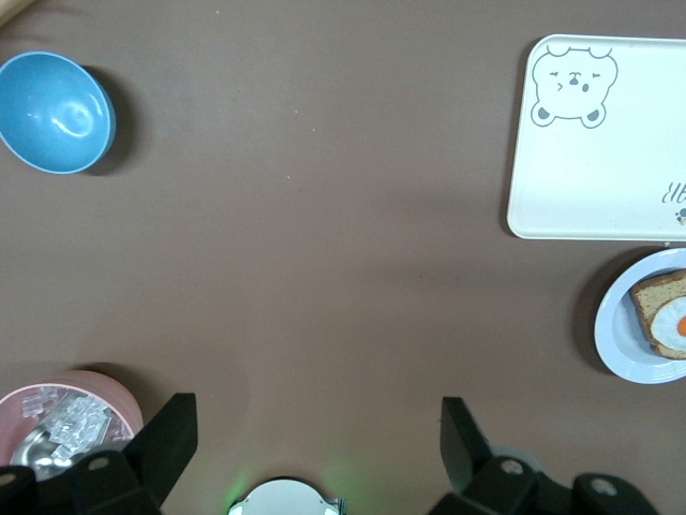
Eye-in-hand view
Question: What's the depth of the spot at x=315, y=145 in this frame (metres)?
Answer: 0.56m from the camera.

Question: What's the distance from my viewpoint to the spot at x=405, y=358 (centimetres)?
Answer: It's about 65cm away.

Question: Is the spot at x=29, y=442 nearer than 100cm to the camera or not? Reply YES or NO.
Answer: YES.

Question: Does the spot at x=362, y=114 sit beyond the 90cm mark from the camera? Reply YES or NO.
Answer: NO.

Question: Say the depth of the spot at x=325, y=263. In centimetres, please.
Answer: Approximately 60cm.

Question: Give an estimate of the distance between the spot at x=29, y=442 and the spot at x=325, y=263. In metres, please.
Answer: Close to 0.49m.

